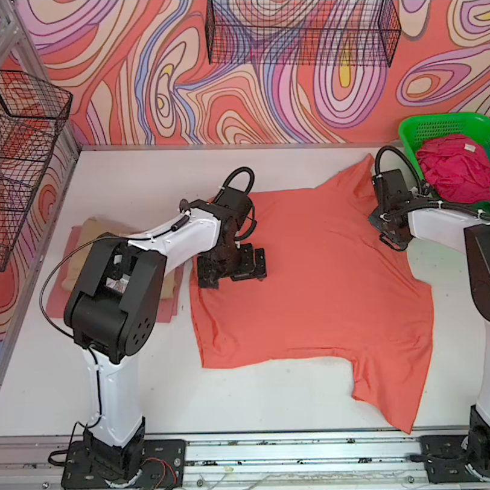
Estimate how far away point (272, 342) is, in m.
0.882
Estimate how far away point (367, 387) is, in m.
0.811
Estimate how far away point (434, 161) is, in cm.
110.6
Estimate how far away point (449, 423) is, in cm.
79.3
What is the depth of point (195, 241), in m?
0.658
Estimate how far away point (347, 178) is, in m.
1.133
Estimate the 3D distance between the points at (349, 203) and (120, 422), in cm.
70.0
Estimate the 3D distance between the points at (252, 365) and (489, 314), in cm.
46.1
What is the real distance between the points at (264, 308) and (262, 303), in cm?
1.6
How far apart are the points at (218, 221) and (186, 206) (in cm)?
6.4
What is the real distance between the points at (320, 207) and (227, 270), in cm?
35.4
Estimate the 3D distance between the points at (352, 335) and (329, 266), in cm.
16.1
